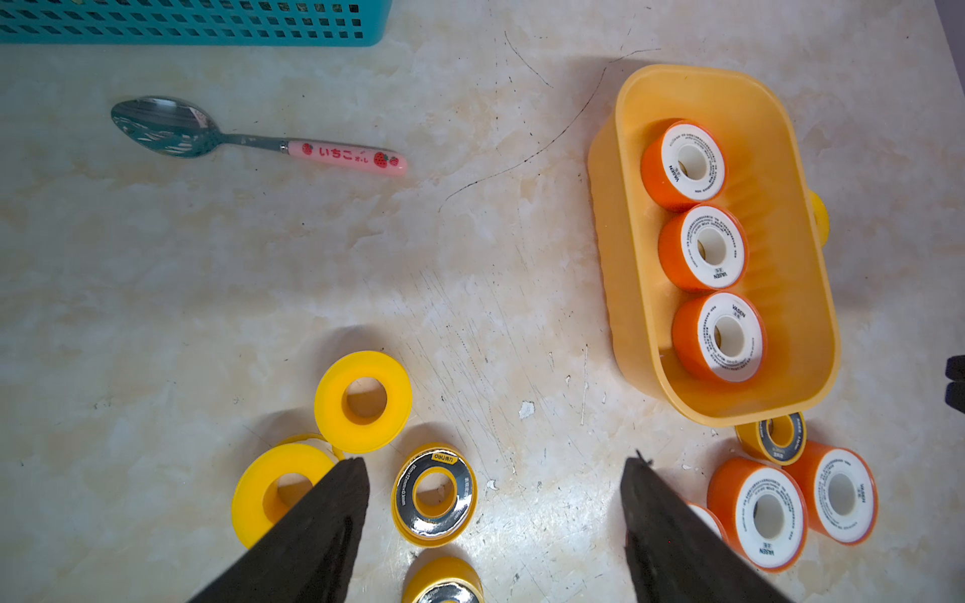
Q1. The yellow-orange storage box at (616, 272): how long?
A1. The longest visible dimension of the yellow-orange storage box at (616, 272) is 24.2 centimetres.

Q2. Distance of the pink-handled spoon at (262, 141) from the lens?
A2. The depth of the pink-handled spoon at (262, 141) is 23.5 centimetres.

Q3. how wide the yellow-orange storage box at (616, 272) is?
A3. The breadth of the yellow-orange storage box at (616, 272) is about 16.5 centimetres.

Q4. Let me know the depth of the yellow-orange storage box at (616, 272).
A4. In camera coordinates, the yellow-orange storage box at (616, 272) has a depth of 25.1 centimetres.

Q5. how far away is the pink-handled spoon at (262, 141) from the yellow-orange storage box at (616, 272)
A5. The real-world distance between the yellow-orange storage box at (616, 272) and the pink-handled spoon at (262, 141) is approximately 26.7 centimetres.

